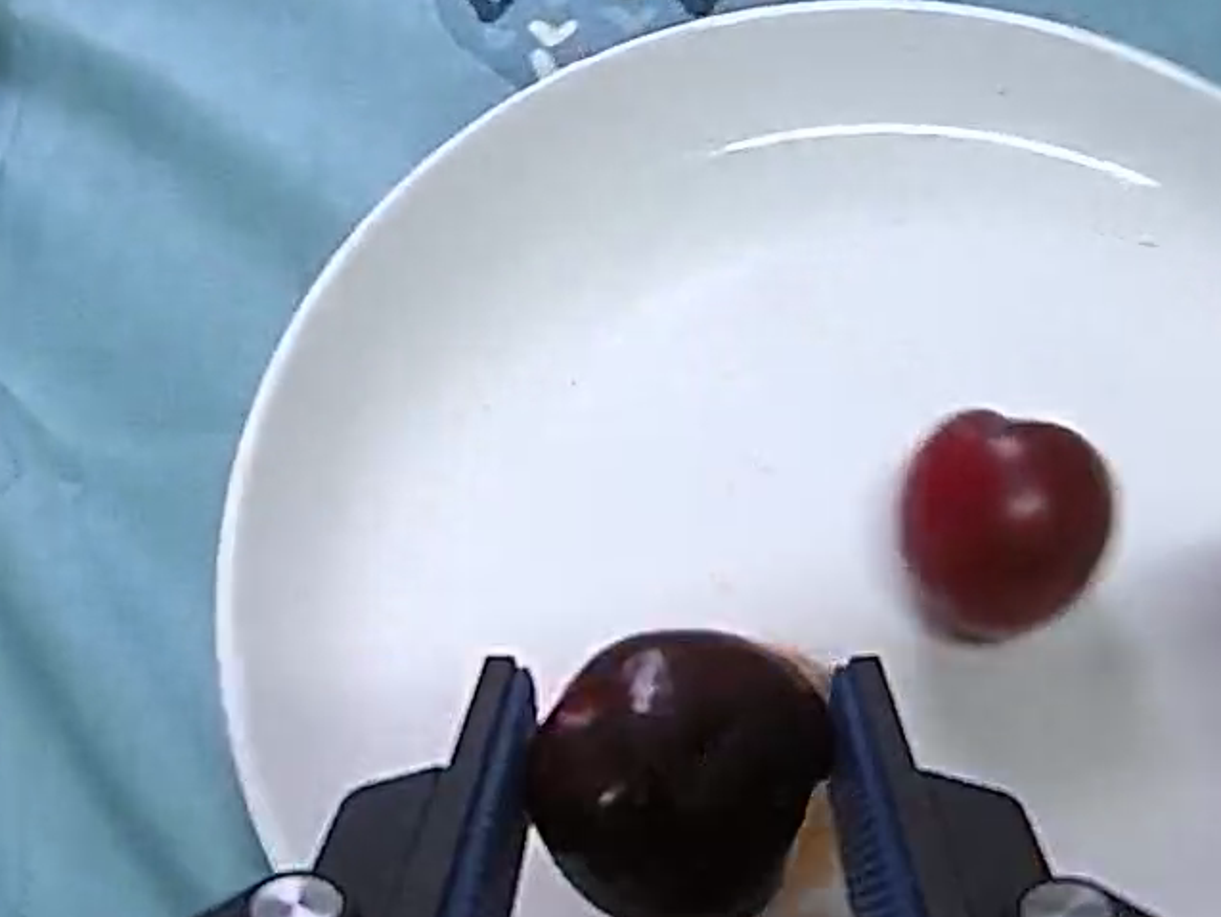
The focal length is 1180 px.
gripper aperture needed for the dark purple fruit at <680, 759>?
Options: 5.5cm | 2.9cm
Answer:
2.9cm
What's the spatial distance between the white plate at <628, 370> and the dark purple fruit at <680, 759>?
Options: 3.2cm | 6.7cm | 14.3cm
Answer:
14.3cm
